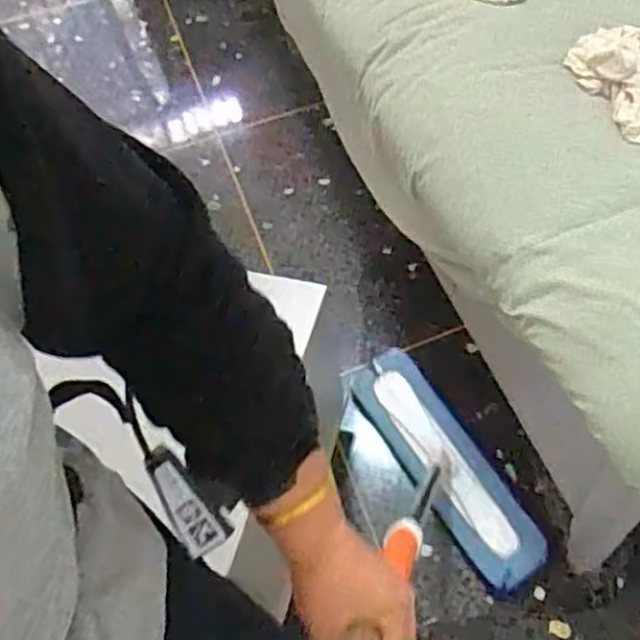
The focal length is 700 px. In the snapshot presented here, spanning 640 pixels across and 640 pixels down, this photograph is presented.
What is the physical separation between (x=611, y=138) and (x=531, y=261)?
0.735 ft

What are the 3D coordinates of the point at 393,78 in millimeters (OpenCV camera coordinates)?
(116, -373, 1039)

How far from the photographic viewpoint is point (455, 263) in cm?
104.7

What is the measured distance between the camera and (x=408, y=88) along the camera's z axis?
1.021 metres

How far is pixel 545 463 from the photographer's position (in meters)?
1.171

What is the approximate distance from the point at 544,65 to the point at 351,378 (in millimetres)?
654

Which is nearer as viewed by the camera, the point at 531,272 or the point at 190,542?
the point at 190,542

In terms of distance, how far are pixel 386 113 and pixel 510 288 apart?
35.1 centimetres

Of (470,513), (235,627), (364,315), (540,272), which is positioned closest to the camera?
(235,627)

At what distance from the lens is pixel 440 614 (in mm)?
1124

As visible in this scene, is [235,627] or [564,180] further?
[564,180]

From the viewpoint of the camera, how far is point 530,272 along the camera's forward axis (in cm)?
83.9

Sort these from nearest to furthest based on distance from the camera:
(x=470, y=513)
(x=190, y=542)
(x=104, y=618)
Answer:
1. (x=104, y=618)
2. (x=190, y=542)
3. (x=470, y=513)

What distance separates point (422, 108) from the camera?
0.990 m

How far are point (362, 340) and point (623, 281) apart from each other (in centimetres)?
66.7

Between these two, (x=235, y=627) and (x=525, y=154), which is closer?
(x=235, y=627)

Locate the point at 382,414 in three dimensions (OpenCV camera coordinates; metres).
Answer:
(0.120, 0.168, 1.281)

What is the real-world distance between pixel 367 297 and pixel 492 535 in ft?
1.696

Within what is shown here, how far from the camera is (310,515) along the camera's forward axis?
481 millimetres

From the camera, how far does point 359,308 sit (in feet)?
4.669

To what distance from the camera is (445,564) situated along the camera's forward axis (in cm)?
115.1

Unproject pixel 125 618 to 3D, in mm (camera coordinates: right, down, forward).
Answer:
(-102, 159, 405)

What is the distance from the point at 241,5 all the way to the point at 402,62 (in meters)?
0.994
